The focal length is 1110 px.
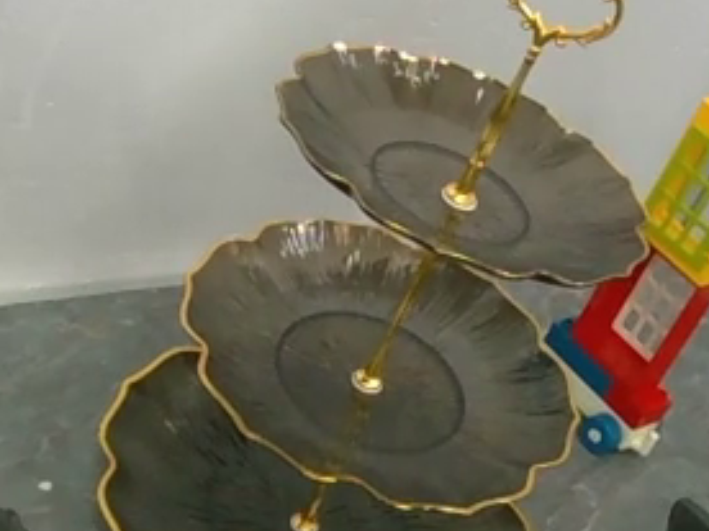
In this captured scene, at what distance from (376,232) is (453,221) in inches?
5.70

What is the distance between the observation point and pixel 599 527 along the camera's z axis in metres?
0.705

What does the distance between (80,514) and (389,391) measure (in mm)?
182

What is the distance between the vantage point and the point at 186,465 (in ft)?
1.995

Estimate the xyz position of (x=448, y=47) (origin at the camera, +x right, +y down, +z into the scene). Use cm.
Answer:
(6.6, -15.2, 80.7)

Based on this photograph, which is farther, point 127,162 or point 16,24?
point 127,162

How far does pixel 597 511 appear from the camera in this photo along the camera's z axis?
717 mm

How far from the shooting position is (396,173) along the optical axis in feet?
1.626

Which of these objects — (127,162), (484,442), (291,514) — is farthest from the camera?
(127,162)

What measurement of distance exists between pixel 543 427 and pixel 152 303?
30.8cm

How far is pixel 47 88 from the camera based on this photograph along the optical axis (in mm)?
667

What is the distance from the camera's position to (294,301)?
582mm

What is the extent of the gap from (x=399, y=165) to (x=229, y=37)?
248 millimetres

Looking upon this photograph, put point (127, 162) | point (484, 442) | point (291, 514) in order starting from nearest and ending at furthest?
1. point (484, 442)
2. point (291, 514)
3. point (127, 162)

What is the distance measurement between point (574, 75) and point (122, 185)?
14.70 inches

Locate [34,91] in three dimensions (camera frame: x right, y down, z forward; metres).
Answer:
(-0.187, -0.100, 0.664)

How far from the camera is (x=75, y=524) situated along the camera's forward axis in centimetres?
58.4

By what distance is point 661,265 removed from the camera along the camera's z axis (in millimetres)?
727

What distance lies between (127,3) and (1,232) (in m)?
0.166

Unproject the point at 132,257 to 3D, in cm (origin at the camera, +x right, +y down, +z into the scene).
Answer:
(-15.5, -0.4, 77.9)

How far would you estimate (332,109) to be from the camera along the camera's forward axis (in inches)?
19.28

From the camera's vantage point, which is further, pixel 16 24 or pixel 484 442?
pixel 16 24
